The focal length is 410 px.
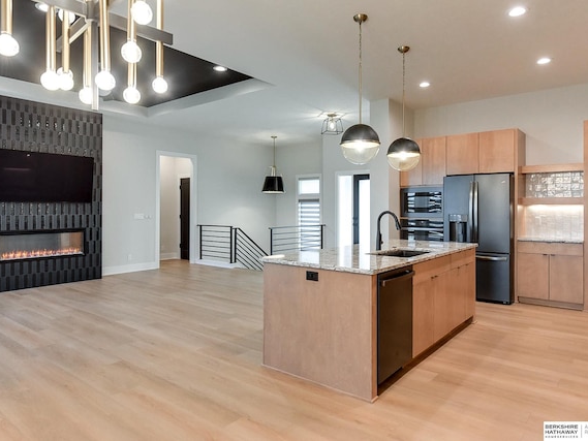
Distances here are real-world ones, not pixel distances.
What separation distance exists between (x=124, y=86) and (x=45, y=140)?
5.46 ft

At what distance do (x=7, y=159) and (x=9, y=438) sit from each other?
17.2 ft

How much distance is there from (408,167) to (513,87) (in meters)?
2.49

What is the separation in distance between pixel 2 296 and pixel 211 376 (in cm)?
447

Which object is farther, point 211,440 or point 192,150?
point 192,150

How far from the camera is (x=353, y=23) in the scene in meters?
3.75

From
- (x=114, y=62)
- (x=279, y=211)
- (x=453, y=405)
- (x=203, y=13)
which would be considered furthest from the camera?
(x=279, y=211)

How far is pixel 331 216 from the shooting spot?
9.71m

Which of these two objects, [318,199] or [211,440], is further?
[318,199]

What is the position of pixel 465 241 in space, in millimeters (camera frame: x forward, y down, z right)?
(5764, 291, 2415)

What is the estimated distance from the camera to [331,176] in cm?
959

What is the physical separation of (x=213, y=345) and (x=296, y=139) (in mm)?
7286

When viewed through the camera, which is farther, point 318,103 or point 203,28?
point 318,103

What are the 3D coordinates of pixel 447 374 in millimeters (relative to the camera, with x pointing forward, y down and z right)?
(3179, 1197, 1196)

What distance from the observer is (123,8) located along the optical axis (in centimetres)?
351

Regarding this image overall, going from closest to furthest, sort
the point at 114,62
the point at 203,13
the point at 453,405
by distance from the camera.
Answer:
the point at 453,405, the point at 203,13, the point at 114,62

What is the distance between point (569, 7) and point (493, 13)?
0.60 metres

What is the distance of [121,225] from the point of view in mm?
7839

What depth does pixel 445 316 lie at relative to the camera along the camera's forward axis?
152 inches

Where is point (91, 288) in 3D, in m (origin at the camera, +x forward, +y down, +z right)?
(6.40, 1.08, -3.22)

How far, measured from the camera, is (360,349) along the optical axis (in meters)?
2.74

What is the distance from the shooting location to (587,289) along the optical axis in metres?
5.14

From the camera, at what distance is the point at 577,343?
3.93 metres
